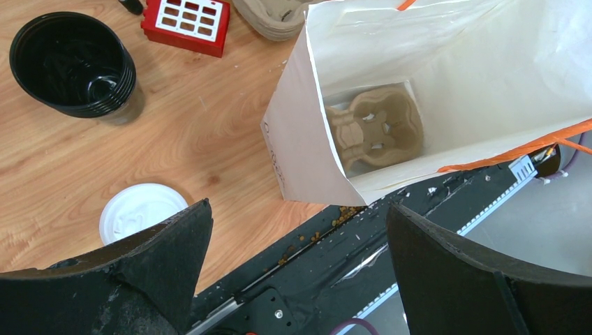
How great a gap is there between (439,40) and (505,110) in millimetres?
93

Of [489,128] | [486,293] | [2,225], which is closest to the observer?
[486,293]

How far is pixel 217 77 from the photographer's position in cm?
41.4

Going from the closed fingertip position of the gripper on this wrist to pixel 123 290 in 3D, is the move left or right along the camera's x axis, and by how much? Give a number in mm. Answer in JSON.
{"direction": "left", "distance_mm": 42}

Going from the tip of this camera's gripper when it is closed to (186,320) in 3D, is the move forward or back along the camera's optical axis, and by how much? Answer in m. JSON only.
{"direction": "back", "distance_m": 0.035}

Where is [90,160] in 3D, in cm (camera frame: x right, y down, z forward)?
(-26.1, -1.2, 36.9)

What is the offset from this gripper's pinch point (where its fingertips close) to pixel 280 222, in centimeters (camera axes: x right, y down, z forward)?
(-2.7, 5.5, 26.8)

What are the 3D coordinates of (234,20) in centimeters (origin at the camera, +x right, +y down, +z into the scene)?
(-9.5, -21.3, 42.6)

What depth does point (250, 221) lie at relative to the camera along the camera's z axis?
1.341 ft

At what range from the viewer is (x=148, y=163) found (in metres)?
0.384

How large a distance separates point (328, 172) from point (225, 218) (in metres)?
0.251

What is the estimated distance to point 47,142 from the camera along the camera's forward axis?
360mm

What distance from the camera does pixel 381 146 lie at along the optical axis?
17.95 inches

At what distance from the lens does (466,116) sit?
34.2 cm

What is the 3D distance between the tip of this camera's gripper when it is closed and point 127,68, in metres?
0.235

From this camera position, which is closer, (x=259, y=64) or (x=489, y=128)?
(x=489, y=128)

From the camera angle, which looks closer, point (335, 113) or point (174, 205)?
point (174, 205)

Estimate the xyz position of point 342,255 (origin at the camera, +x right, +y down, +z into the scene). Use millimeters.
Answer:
(59, 122, 434)

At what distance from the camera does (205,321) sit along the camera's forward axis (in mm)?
394

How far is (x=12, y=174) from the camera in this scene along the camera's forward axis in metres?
0.349

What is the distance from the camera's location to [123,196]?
13.44 inches

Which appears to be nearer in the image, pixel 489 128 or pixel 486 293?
pixel 486 293

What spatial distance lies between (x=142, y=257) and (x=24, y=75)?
29.2 cm

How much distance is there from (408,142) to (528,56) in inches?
7.51

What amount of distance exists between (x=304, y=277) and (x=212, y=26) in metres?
0.354

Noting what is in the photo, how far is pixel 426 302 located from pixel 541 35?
25.7 cm

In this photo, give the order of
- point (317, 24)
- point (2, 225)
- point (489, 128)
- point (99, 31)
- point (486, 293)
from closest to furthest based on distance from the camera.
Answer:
point (486, 293), point (317, 24), point (99, 31), point (489, 128), point (2, 225)
